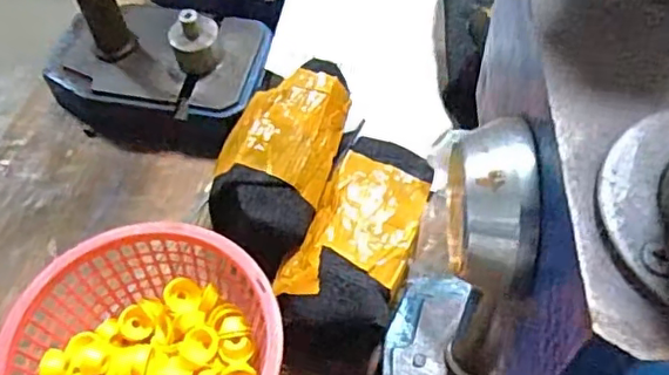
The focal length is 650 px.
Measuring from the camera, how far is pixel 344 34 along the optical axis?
2.207ft

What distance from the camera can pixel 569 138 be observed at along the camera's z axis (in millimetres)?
145

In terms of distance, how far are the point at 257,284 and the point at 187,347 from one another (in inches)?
2.84

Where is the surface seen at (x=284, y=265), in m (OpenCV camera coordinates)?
(-0.037, 0.058, 0.485)

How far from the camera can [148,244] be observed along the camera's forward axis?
1.486 ft

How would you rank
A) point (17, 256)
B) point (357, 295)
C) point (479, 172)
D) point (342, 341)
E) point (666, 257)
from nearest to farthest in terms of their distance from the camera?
point (666, 257)
point (479, 172)
point (357, 295)
point (342, 341)
point (17, 256)

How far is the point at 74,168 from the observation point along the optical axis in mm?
606

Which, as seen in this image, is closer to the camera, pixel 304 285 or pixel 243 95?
pixel 304 285

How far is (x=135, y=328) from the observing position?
18.93 inches

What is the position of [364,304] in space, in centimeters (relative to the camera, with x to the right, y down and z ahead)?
(2.0, 7.9, 44.2)

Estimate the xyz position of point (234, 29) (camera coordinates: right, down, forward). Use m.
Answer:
(-0.094, -0.149, 0.616)

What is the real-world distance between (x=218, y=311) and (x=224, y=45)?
0.263m

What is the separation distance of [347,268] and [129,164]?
0.840 feet

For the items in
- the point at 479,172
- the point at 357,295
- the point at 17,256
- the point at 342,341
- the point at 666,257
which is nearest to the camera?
the point at 666,257

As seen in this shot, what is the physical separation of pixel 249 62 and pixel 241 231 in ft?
0.627

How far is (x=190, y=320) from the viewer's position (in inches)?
17.69

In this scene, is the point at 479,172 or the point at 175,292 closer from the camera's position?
the point at 479,172

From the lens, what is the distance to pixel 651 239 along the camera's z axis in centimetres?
12.6

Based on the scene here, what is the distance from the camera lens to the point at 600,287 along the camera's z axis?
4.92 inches

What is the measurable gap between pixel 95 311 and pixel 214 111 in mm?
205

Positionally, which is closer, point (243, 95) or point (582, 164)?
point (582, 164)

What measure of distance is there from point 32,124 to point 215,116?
0.629 feet

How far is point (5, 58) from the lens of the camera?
5.372ft
